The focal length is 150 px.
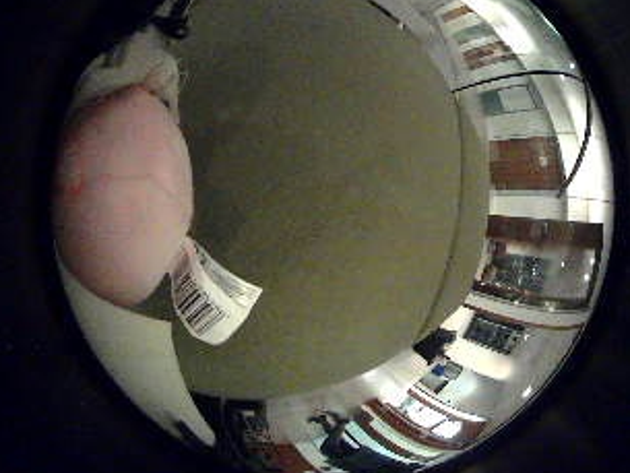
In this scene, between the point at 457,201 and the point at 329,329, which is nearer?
the point at 329,329

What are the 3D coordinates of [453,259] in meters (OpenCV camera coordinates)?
(0.309, 0.069, 0.273)

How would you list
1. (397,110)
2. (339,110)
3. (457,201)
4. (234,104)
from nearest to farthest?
1. (234,104)
2. (339,110)
3. (397,110)
4. (457,201)

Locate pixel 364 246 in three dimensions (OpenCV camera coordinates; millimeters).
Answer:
(47, 11, 146)

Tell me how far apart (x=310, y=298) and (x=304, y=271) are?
0.092ft

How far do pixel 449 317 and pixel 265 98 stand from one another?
74.0 centimetres

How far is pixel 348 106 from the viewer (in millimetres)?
103

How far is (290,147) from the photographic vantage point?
0.320 feet

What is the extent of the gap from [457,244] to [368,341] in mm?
285

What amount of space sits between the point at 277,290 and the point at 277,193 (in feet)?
0.24

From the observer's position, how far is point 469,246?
1.109 feet

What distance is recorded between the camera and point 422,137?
0.15 meters

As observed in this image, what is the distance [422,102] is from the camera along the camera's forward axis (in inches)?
5.47

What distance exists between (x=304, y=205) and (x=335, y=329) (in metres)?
0.14

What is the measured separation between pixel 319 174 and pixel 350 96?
8.4 centimetres

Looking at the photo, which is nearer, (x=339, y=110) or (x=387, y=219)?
(x=339, y=110)

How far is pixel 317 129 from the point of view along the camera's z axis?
0.10 meters

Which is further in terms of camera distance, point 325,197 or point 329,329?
point 329,329

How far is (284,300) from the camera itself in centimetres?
12.6

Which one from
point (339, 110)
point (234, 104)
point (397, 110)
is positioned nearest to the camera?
point (234, 104)

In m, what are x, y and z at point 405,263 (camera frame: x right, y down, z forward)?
(0.116, 0.039, 0.183)

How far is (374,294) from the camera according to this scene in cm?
17.0

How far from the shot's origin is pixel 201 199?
0.279 ft
